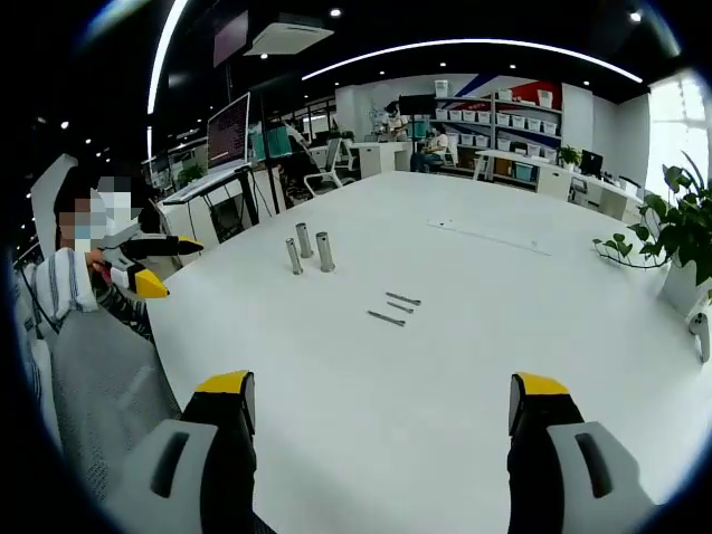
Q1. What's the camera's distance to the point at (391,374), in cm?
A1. Roughly 21.8 cm from the viewpoint.

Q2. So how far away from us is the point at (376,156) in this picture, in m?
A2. Maybe 3.219 m.

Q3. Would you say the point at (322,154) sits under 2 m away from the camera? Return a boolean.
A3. false

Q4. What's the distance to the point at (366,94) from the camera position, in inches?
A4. Roughly 194.8 in from the viewpoint.

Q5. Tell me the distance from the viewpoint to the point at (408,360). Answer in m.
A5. Its depth is about 0.230 m.

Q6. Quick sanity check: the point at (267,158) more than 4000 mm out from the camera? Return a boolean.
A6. false

